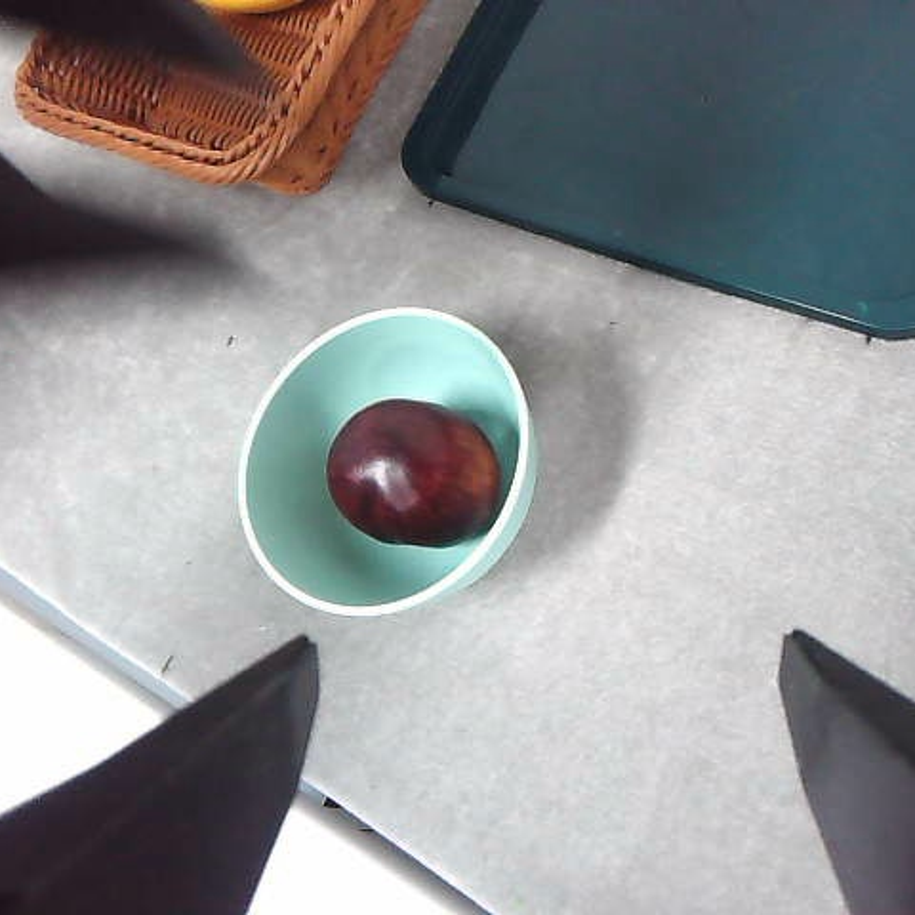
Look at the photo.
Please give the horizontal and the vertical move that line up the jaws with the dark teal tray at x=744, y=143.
0.084 metres right; 0.063 metres up.
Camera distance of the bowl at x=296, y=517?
0.348 metres.
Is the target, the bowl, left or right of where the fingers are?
Left.
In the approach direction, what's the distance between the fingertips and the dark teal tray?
0.292 metres.
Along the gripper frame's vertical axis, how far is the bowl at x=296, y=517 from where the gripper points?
0.077 metres down.
